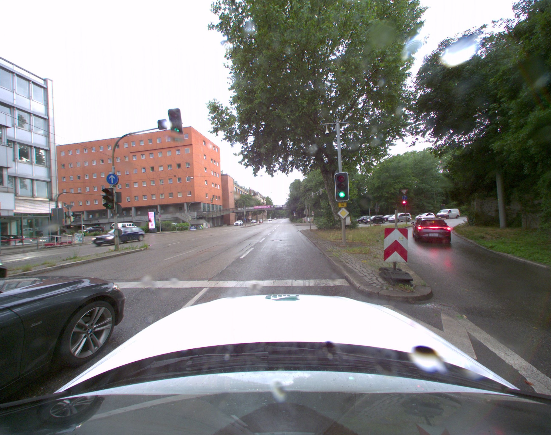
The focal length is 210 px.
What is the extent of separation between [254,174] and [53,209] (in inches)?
738

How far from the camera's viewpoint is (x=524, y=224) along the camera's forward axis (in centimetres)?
1394

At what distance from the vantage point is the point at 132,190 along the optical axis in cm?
5946

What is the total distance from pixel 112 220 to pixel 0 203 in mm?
53655

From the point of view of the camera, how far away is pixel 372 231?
16714 millimetres

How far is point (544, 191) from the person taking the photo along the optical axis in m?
9.19

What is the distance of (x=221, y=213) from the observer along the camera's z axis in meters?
64.4

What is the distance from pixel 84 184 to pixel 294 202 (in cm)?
6378

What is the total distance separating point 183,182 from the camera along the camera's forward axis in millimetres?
56795

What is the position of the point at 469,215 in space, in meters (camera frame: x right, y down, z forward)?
(18.40, -0.03, 19.97)

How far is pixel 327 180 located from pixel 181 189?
47091mm

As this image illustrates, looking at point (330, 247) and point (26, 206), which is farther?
point (26, 206)

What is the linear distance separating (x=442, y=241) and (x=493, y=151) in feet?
18.9

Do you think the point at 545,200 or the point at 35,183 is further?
the point at 35,183

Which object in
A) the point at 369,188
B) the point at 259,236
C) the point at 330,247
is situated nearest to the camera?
the point at 330,247

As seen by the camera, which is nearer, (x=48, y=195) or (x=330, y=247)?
(x=330, y=247)

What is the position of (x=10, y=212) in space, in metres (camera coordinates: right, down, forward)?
(-22.87, -0.29, 17.53)

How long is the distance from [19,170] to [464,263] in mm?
36061

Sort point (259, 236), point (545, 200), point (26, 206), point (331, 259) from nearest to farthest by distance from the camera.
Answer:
point (331, 259) < point (545, 200) < point (259, 236) < point (26, 206)

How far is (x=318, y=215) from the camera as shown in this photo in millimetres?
57794

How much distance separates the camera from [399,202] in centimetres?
5640

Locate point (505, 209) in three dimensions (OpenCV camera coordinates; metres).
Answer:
(16.74, -0.52, 15.24)

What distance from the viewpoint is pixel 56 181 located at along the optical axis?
23728 millimetres
